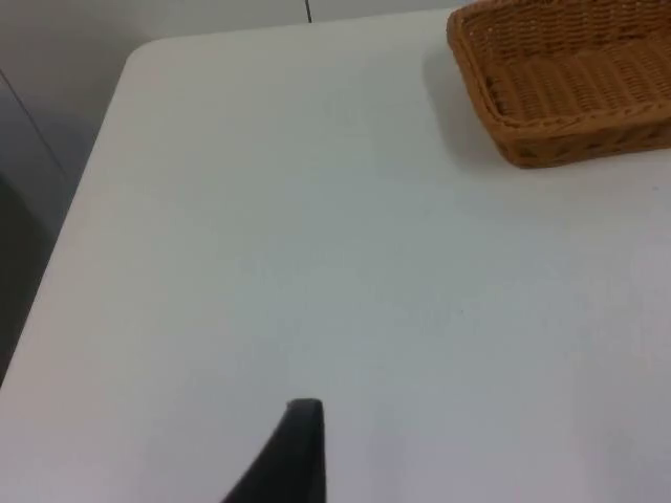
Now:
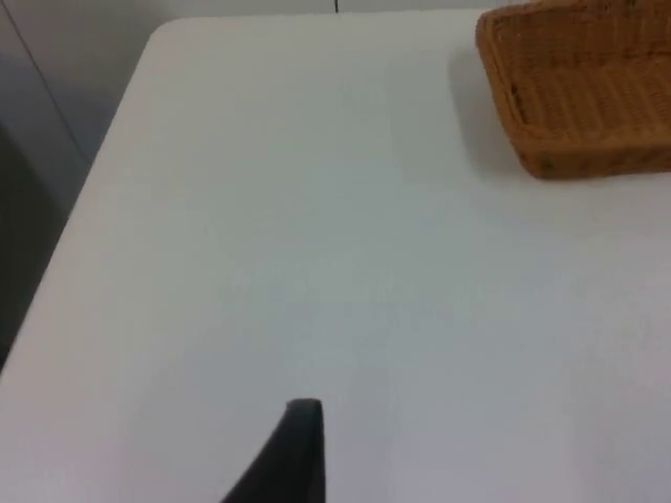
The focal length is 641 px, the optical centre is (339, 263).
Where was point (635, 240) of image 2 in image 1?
[619, 221]
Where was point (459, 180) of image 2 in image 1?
[441, 176]
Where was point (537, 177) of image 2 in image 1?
[517, 166]
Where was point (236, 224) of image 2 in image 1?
[222, 235]
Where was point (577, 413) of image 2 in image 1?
[573, 395]
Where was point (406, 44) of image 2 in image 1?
[380, 48]
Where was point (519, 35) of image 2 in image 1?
[490, 29]
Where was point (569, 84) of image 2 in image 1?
[544, 74]
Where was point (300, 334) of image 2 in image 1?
[292, 338]
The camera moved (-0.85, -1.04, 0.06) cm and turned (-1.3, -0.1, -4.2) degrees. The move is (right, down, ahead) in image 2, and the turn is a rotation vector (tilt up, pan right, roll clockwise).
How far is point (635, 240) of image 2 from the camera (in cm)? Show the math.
Match in image 1: (619, 221)
Lens distortion: small
Without the rotation = (619, 221) rotated by (1.3, 0.1, 4.2) degrees = (624, 227)
Shift in y = 227 - 240 = -13 px
Pixels from centre = 227 - 263 = -36 px
Depth = (focal length * move down - pixels from centre * move ahead) / shift = (641 * (-1.04) - (-36) * 0.06) / (-13) = (-666.64 - (-2.16)) / (-13) = -664.48 / (-13) = 51.1 cm
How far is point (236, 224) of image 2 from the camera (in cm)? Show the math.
Match in image 1: (222, 235)
Lens distortion: small
Without the rotation = (222, 235) rotated by (1.3, 0.1, 4.2) degrees = (226, 212)
Shift in y = 212 - 224 = -12 px
Pixels from centre = 212 - 263 = -51 px
Depth = (focal length * move down - pixels from centre * move ahead) / shift = (641 * (-1.04) - (-51) * 0.06) / (-12) = (-666.64 - (-3.06)) / (-12) = -663.58 / (-12) = 55.3 cm
